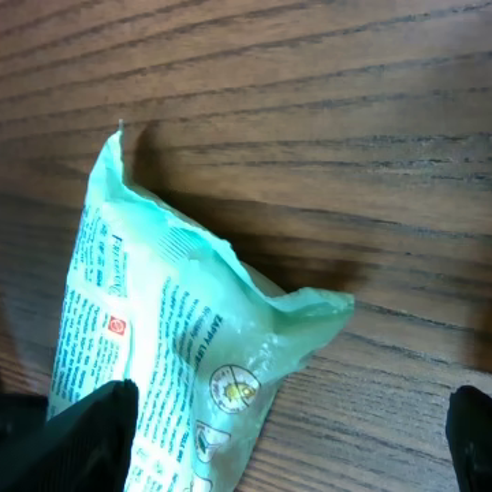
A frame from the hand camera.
Input: How far in the gripper's pointing direction does the green packet lie beyond the fingertips in millimetres?
Output: 20
Input: how much to nudge the hand left or right for the green packet
Answer in millimetres. Positive means left.
Output: 29
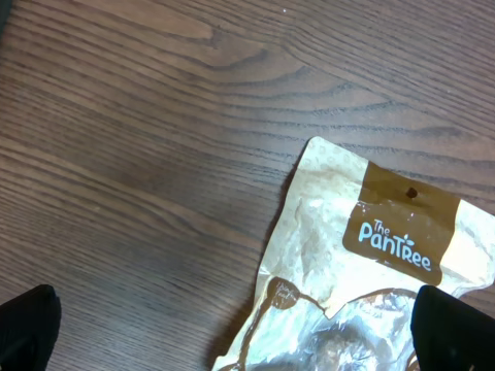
Input: How far in the gripper's pointing direction does the snack pouch lie beyond the fingertips in millimetres?
Output: 109
Input: how much to nudge the hand left or right for the snack pouch
Answer in millimetres. Positive means left.
Output: -96
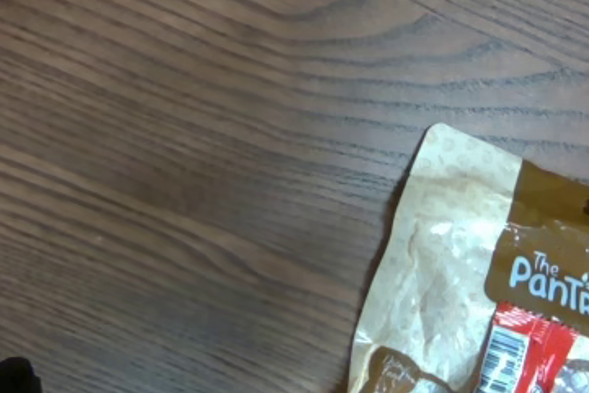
Input: How far in the gripper's pointing direction does the barcode lie beyond the fingertips in millimetres?
Output: 93
Input: how much to nudge the hand left or right for the snack pouch
Answer in millimetres. Use signs: + is left.
Output: -91
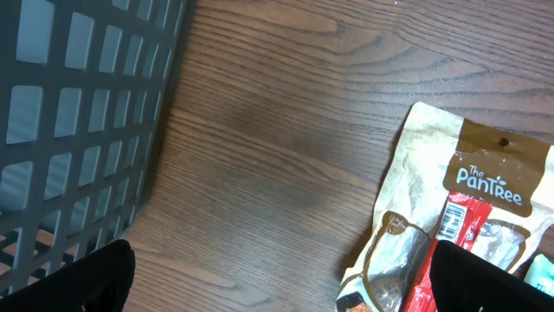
Input: How far in the gripper's pointing direction does the grey basket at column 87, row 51 lie beyond the fingertips in millimetres?
Output: 75
Input: how much to nudge the hand left or right for the barcode at column 454, row 211
Answer in millimetres. Use signs: + is left.
Output: -144
